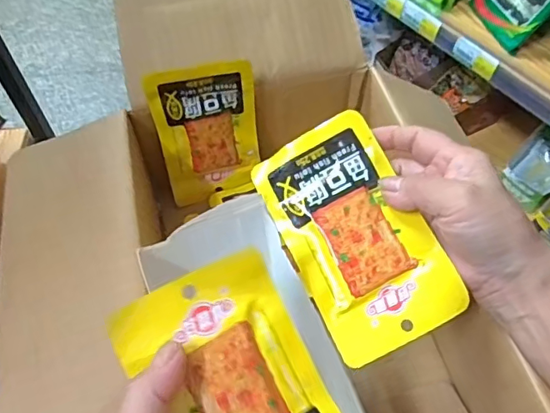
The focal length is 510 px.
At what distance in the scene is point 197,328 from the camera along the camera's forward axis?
0.893 ft

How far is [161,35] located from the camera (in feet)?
1.400

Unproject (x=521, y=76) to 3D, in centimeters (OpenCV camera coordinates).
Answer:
(36.8, -19.4, 75.2)

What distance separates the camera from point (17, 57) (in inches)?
51.25

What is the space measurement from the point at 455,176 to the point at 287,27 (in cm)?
21.1

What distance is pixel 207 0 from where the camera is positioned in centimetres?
43.4

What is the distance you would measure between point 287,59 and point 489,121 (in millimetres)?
677

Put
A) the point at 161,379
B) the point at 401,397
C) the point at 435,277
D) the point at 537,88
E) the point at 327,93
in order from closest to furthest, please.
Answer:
the point at 161,379 → the point at 435,277 → the point at 401,397 → the point at 327,93 → the point at 537,88

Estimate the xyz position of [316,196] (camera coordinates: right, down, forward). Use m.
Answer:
(0.028, -0.007, 0.348)

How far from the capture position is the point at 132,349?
258 mm

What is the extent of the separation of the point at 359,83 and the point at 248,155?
0.412ft

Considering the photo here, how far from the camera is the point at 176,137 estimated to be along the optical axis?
0.458 m

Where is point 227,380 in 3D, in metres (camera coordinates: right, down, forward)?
(-0.024, 0.089, 0.267)

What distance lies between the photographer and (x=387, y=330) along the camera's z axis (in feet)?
1.067

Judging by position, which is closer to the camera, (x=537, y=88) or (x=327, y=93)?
(x=327, y=93)

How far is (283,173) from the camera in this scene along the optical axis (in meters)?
0.357

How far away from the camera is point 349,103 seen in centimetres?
48.3

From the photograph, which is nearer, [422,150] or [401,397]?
[422,150]

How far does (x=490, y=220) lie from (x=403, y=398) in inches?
7.29

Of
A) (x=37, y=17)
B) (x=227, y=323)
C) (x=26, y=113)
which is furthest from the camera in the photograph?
(x=37, y=17)

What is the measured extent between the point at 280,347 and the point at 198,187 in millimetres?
250

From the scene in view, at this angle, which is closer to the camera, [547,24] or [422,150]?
[422,150]

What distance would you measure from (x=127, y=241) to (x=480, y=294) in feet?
0.793
